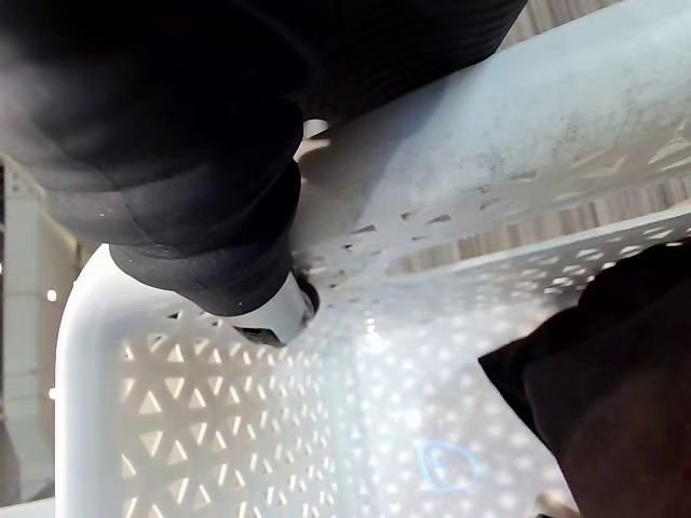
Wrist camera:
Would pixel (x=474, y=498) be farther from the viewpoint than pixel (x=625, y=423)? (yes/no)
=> yes
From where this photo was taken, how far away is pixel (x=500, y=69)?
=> It's 7.0 cm away.
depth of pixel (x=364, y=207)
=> I'd estimate 8.3 cm.
